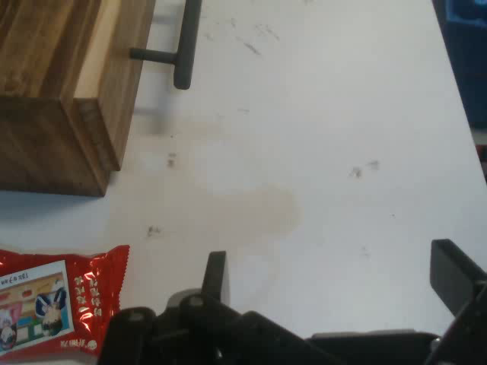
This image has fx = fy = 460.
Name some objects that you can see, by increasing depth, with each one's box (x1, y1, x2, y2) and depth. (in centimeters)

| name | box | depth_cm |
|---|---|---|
| wooden drawer box | [0, 0, 155, 196] | 31.4 |
| red snack packet | [0, 246, 129, 362] | 34.2 |

